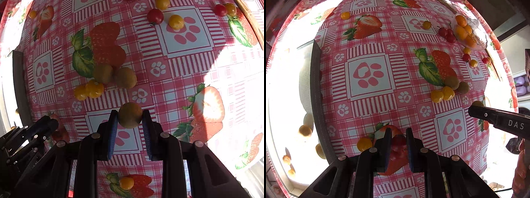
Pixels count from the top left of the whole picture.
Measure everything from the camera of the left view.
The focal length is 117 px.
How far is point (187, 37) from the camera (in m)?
0.13
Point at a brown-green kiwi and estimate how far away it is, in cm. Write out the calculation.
Pixel: (130, 115)
Endpoints: (118, 115), (141, 115)
Apparent span = 141 - 118 = 23 px
True span: about 2.2 cm
Depth = focal length * true span / apparent span = 117 * 2.2 / 23 = 11.2 cm
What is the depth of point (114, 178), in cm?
15.6
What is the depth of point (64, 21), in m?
0.17
